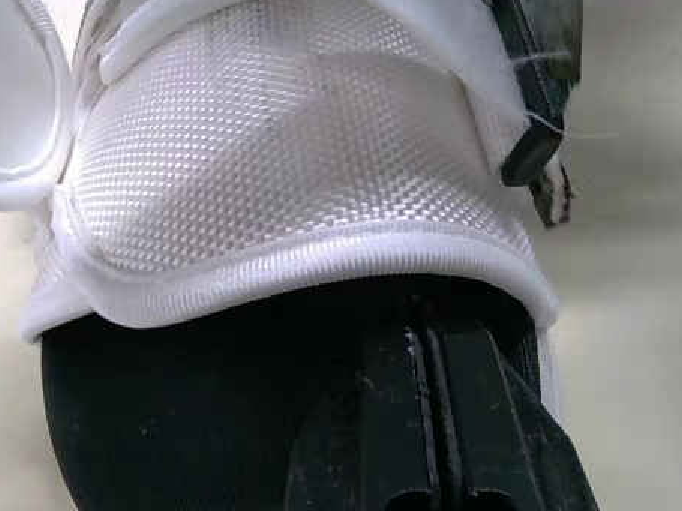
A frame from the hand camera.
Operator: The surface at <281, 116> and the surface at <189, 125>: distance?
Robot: 1.5cm
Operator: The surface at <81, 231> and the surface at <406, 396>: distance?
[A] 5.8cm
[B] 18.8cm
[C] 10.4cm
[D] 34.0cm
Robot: [A] 5.8cm
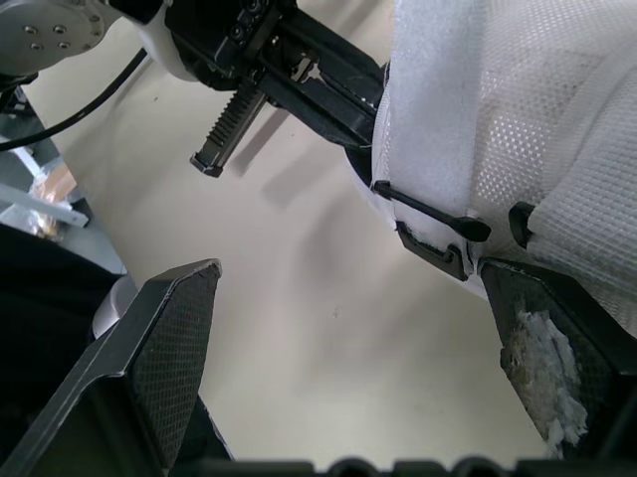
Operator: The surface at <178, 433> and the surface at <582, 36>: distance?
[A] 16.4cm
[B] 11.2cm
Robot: [B] 11.2cm
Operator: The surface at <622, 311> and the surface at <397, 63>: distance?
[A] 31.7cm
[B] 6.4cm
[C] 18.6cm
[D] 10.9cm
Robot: [B] 6.4cm
